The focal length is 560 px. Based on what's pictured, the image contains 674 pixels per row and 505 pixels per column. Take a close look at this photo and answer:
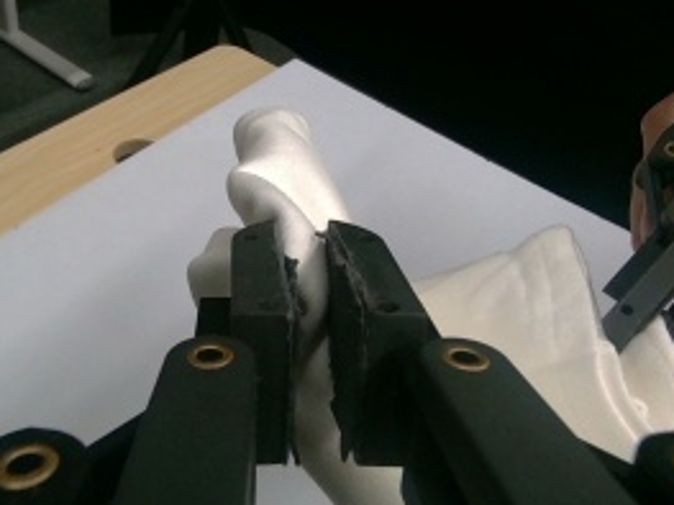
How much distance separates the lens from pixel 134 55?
5.899ft

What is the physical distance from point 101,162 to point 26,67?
4.656 feet

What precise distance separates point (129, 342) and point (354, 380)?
31.2 cm

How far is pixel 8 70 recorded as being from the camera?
1560 millimetres

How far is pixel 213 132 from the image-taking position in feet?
1.742

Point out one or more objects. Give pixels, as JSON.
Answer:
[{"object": "cloth", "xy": [283, 188]}]

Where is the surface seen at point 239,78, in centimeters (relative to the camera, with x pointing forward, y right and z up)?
(64.1, -11.6, 20.6)

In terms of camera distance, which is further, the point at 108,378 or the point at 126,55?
the point at 126,55

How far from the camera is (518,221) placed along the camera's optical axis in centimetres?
56.4

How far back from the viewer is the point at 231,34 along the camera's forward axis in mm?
1657

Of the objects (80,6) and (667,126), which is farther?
(80,6)

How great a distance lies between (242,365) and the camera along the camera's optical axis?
0.069 metres

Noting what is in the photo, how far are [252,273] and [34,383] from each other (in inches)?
11.79

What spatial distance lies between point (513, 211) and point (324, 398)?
1.666ft

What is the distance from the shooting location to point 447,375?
0.235ft

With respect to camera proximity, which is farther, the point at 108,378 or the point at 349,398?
the point at 108,378

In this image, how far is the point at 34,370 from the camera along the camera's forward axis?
1.065 ft

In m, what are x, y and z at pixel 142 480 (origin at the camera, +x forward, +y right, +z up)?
(0.051, -0.018, -0.021)
